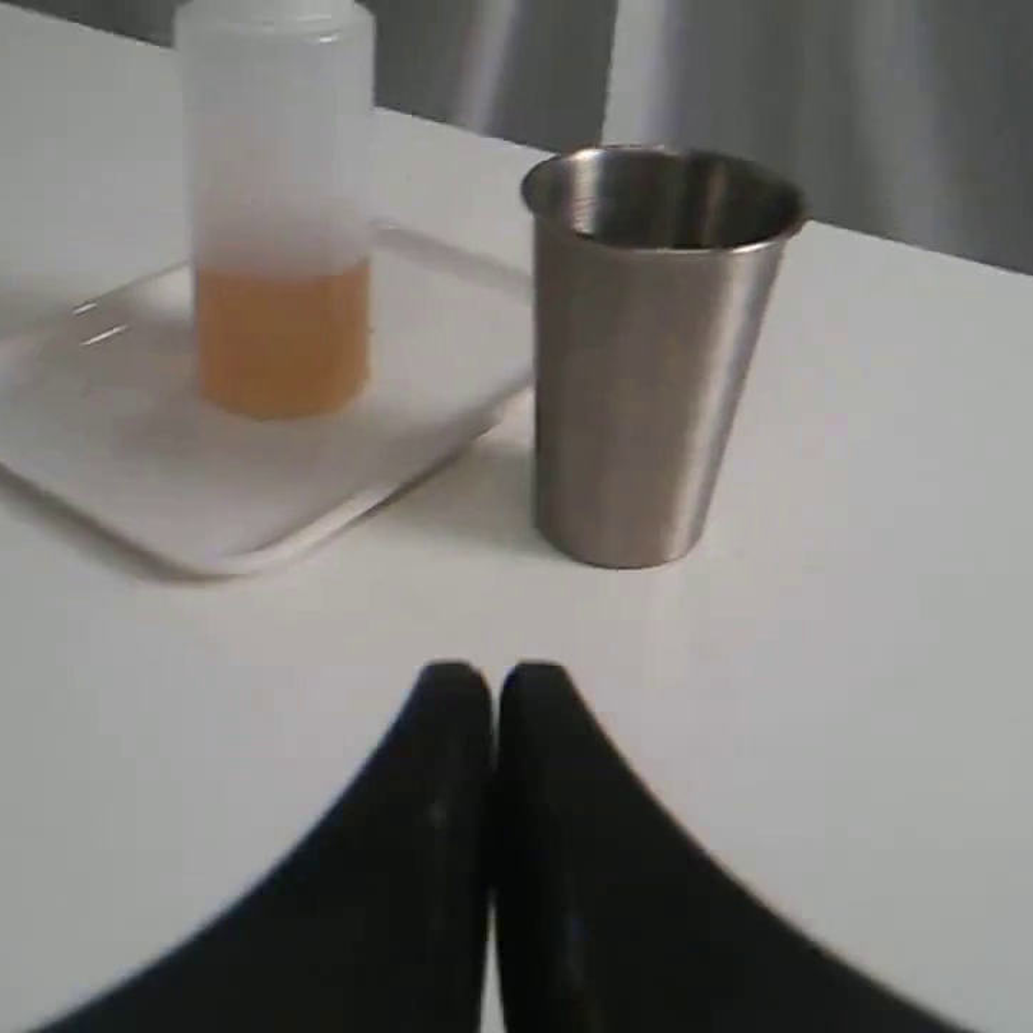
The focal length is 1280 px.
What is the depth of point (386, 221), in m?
0.692
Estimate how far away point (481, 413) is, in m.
0.524
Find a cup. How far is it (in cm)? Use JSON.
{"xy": [662, 224], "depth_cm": 43.8}
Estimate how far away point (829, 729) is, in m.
0.386
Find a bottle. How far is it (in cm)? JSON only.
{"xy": [273, 52], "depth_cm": 44.3}
